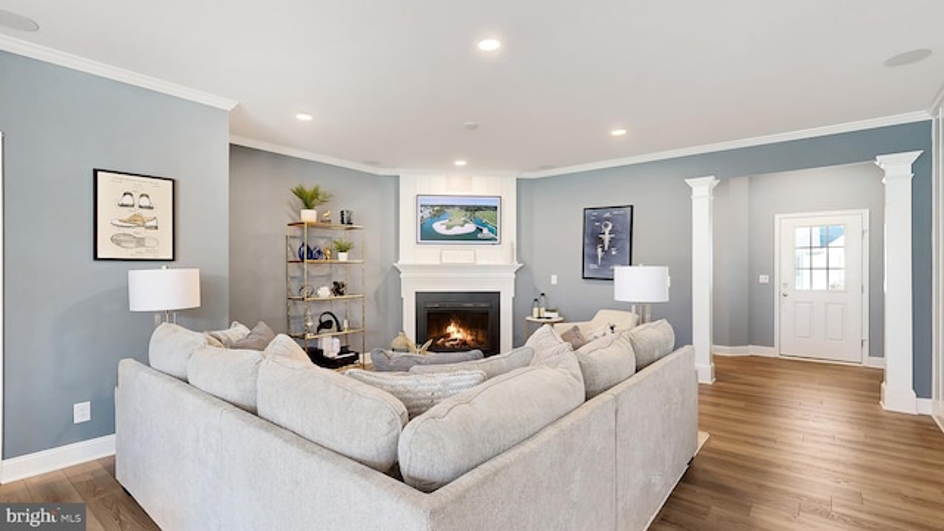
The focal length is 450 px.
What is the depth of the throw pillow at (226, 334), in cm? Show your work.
Edge pixels: (205, 332), (250, 330)
Physical span ≈ 26.3 cm
Span in the image = √((250 - 205)² + (332 - 330)²) = 45 px
Distance from the camera = focal length · physical span / span in the image = 450 · 26.3 / 45 = 263.0 cm
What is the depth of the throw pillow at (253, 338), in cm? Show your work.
Edge pixels: (234, 348), (264, 322)
Physical span ≈ 22.6 cm
Span in the image = √((264 - 234)² + (348 - 322)²) = 40 px
Distance from the camera = focal length · physical span / span in the image = 450 · 22.6 / 40 = 254.2 cm
